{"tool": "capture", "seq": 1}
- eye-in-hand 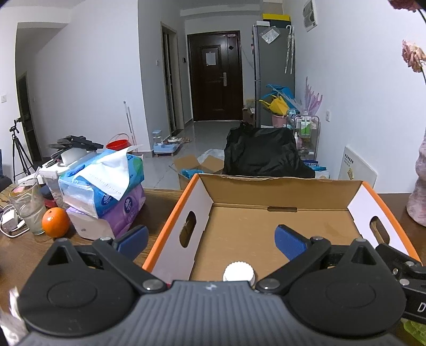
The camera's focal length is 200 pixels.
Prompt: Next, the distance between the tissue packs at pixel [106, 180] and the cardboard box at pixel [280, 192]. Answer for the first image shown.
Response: about 0.30 m

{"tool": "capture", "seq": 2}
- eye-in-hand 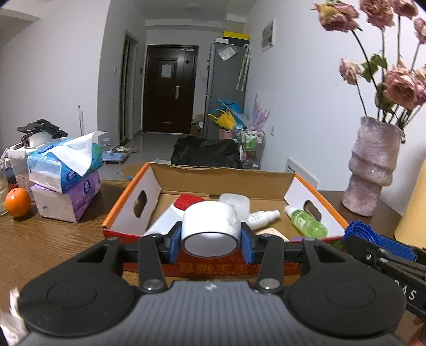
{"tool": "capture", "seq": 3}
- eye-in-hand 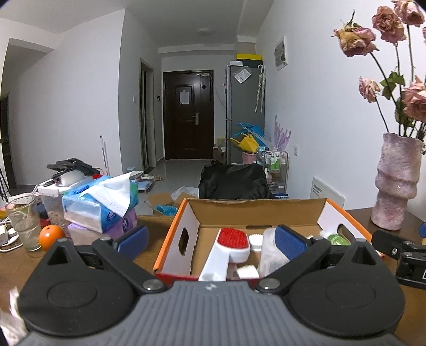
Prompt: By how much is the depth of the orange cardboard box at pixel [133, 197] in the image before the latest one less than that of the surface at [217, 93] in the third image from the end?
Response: 3.93 m

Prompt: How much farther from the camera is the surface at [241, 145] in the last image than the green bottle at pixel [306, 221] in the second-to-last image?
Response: 2.26 m

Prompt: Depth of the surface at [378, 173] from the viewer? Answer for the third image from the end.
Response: about 0.76 m

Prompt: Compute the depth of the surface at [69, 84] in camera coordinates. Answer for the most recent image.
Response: about 2.10 m

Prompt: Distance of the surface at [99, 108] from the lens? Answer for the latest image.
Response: about 2.25 m

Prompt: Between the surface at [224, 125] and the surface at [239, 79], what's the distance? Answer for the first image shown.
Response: about 1.16 m

